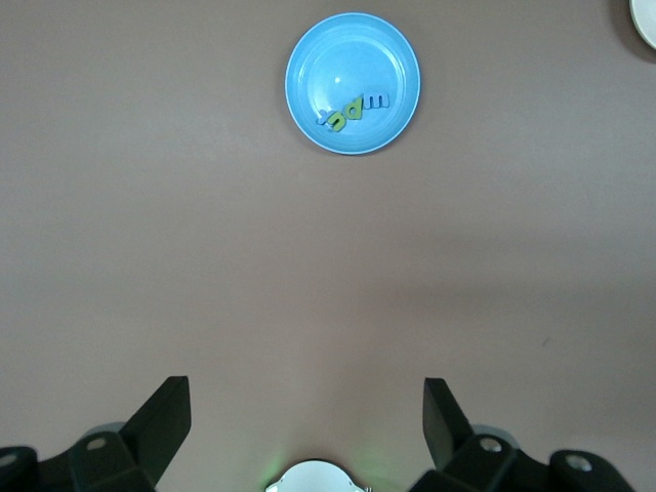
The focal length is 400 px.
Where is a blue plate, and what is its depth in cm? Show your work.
Pixel: (352, 79)
Edge pixels: (285, 83), (419, 83)
Size in the image = 419 - 285 = 134 px
Actual size ≈ 19.9 cm
Depth = focal length × actual size / size in the image = 400 × 19.9 / 134 = 59.4 cm
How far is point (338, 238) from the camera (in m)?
0.65
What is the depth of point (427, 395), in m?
0.14
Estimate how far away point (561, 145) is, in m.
0.62
